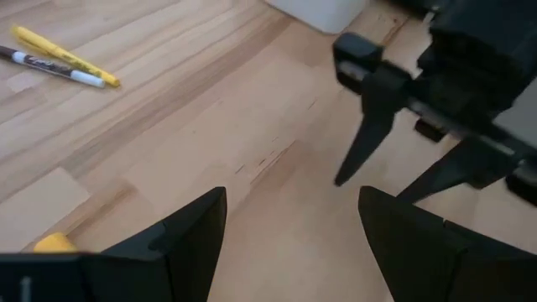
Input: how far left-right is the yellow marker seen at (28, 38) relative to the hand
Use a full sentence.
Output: For the fingers to line up with the yellow marker seen at (28, 38), the hand should shift 265 millimeters to the left.
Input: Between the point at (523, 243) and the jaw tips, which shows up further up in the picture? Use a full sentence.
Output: The jaw tips are further up in the picture.
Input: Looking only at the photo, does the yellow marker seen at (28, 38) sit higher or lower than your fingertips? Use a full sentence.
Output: The yellow marker seen at (28, 38) is higher in the photo.
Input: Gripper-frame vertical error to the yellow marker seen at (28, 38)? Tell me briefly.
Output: It's 73 millimeters up.
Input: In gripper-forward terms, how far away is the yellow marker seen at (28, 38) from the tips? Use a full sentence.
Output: Counting only the direction the gripper points, the yellow marker seen at (28, 38) is ahead of the jaw tips by 210 millimeters.
